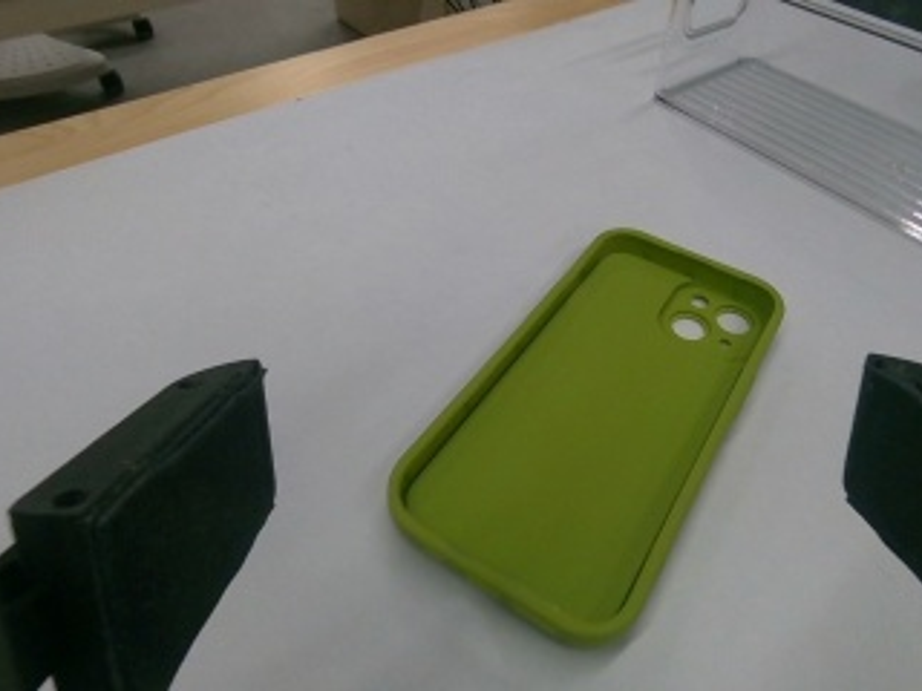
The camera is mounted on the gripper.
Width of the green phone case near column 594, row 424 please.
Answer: Around 3.0 in, I'd say.
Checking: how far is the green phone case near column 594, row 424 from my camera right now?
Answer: 8.1 in or so.
